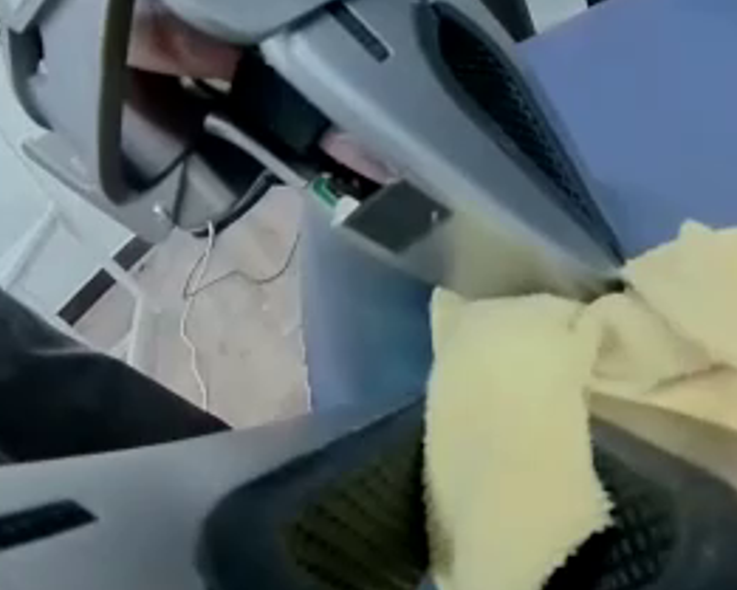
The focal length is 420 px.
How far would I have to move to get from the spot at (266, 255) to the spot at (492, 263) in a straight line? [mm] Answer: Best guess: 1129 mm.
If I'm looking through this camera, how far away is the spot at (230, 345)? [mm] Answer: Looks like 1017 mm.
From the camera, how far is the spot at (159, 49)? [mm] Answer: Maybe 103 mm.
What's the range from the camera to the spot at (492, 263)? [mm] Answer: Approximately 105 mm.
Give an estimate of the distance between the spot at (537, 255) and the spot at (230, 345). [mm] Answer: Straight line: 990 mm.
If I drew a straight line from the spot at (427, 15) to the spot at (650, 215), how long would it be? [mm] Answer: Looks like 113 mm.
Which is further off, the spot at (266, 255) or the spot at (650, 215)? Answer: That's the spot at (266, 255).
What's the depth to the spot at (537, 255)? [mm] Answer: Somewhere near 100 mm.
